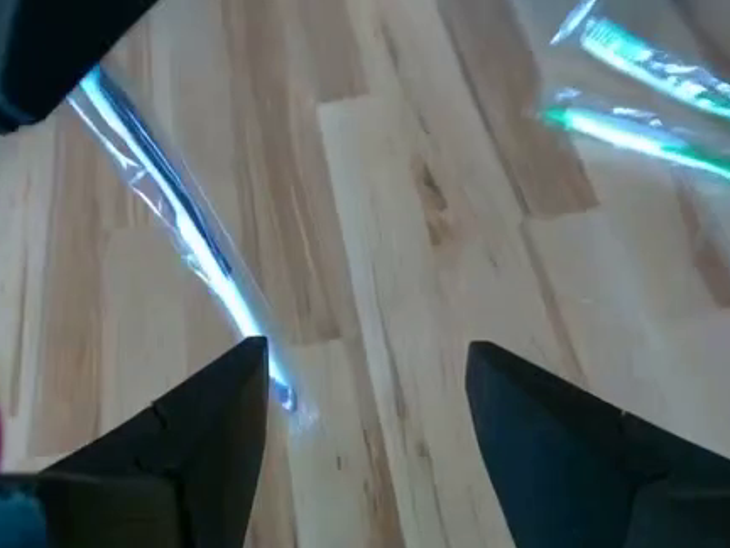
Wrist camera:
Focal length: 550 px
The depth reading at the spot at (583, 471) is 7 centimeters.
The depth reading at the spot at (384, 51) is 34 centimeters.
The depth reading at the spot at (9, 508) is 3 centimeters.
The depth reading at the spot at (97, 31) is 11 centimeters.
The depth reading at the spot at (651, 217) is 29 centimeters.
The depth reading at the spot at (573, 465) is 7 centimeters.
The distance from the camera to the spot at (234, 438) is 8 centimeters.
